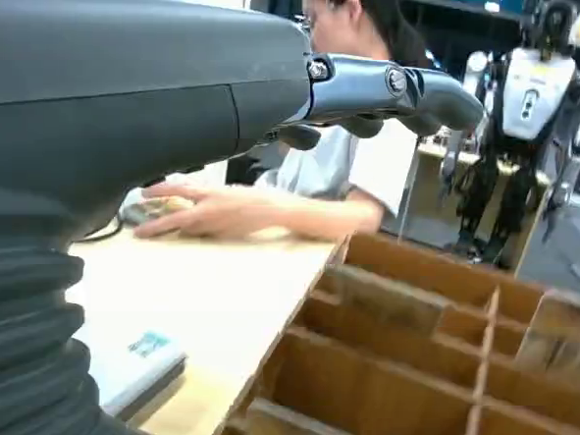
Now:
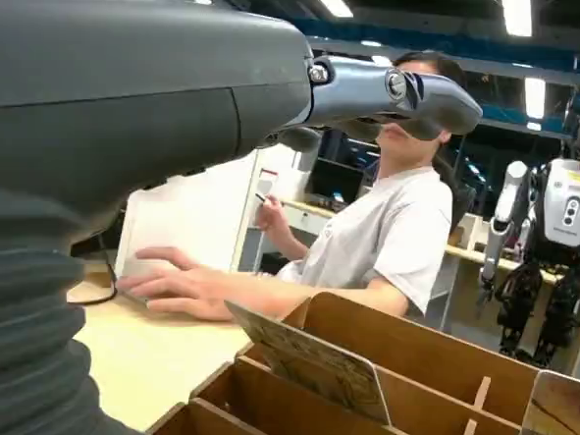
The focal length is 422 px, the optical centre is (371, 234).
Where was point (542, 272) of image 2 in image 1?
[499, 165]
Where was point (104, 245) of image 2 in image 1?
hidden
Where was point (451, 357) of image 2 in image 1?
[467, 279]
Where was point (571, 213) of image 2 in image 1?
[529, 107]
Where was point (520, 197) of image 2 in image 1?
[480, 91]
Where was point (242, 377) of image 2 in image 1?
[317, 309]
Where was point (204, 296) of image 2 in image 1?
[208, 222]
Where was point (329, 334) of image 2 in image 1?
[367, 266]
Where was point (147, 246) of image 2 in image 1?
hidden
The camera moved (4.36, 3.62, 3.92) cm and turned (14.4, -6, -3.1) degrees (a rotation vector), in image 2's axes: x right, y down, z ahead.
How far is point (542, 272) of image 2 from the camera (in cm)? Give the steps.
In image 1: (499, 165)
Lens distortion: small
With the camera's turn undone = (499, 165) rotated by (-14.4, 6, 3.1) degrees = (549, 280)
Shift in y = 280 - 272 = 8 px, too small to triangulate
Depth ≈ 190.2 cm
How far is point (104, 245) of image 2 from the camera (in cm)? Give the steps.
In image 1: hidden, so can't triangulate
Depth ≈ 58.5 cm
